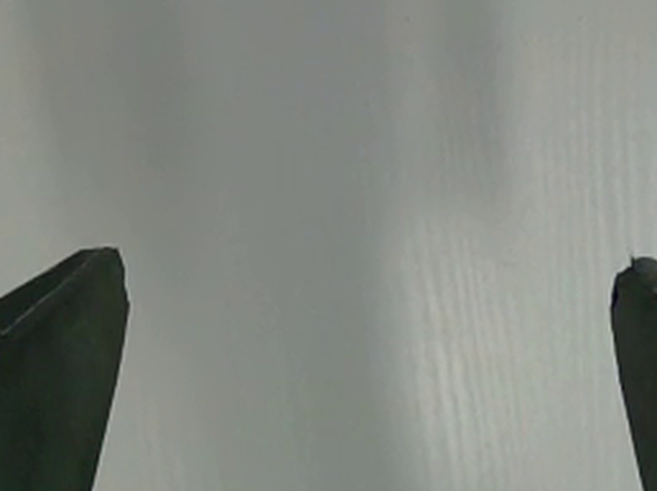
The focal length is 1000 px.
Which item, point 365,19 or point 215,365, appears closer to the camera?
point 365,19

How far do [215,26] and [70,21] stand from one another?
4.4 centimetres

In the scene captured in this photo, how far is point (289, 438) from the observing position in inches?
12.69

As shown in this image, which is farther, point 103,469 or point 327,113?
point 103,469

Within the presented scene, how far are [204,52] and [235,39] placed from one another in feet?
0.033

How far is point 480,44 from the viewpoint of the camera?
295mm

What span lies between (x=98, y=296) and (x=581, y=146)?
0.649 ft

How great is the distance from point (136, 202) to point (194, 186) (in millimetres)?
19

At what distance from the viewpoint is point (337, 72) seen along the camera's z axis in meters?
0.298

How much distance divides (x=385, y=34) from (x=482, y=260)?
76mm

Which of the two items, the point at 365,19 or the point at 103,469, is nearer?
the point at 365,19

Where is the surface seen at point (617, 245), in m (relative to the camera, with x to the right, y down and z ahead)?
(0.090, 0.000, 0.307)

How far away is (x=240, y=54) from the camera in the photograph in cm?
29.8

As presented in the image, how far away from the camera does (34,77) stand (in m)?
0.301

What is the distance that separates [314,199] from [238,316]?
44 mm

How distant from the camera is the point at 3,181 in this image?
12.12 inches

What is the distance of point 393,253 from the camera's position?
309 mm

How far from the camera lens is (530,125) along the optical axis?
30.0 cm

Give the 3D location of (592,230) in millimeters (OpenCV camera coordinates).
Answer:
(81, -5, 306)

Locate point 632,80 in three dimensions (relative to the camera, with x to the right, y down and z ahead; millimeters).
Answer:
(92, -50, 296)

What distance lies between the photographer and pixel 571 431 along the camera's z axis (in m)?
0.320
